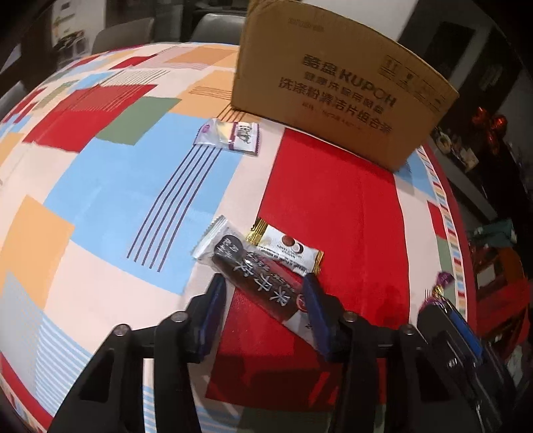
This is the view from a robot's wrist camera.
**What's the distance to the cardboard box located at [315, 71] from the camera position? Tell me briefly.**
Close to 15.6 centimetres.

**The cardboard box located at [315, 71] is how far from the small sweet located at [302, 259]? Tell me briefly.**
Best guess: 18.0 centimetres.

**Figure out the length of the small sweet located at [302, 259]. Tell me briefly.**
around 5.6 centimetres

